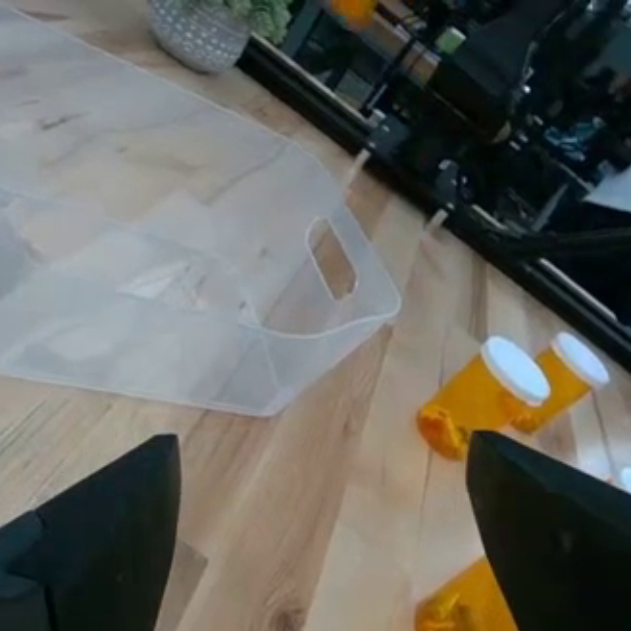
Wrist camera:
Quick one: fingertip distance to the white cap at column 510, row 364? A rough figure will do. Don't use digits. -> Twenty-six centimetres
